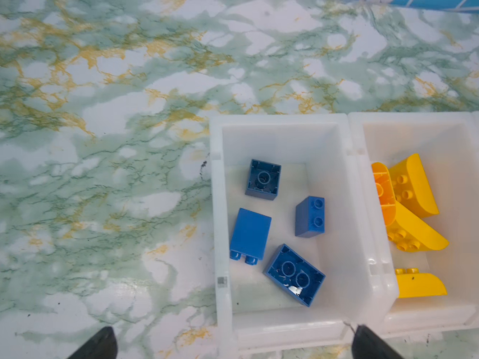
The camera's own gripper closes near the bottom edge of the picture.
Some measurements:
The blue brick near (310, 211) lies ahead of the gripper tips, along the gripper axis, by 13.6 cm.
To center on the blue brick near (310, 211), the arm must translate right.
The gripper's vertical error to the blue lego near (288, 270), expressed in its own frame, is 7.6 cm down.
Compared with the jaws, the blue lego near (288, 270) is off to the right.
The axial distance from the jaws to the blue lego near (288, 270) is 12.1 cm.
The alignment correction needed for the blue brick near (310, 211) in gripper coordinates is 7.5 cm right and 2.4 cm down.
